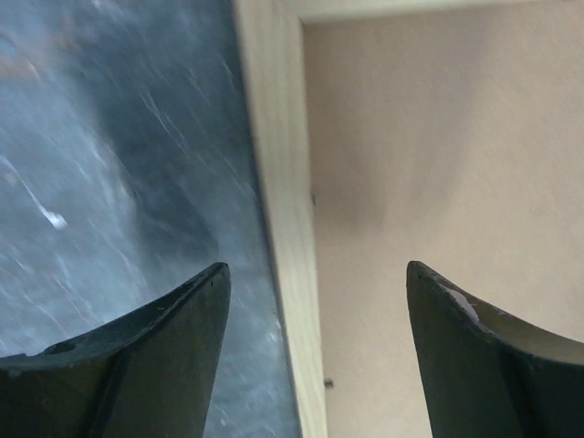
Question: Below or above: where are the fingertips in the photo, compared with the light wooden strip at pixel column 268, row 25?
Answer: Below.

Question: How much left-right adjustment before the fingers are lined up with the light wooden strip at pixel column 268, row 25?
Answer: Left: 12 millimetres.

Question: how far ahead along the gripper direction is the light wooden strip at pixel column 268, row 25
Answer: Roughly 25 millimetres.

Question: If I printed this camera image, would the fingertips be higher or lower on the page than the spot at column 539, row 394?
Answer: Higher.

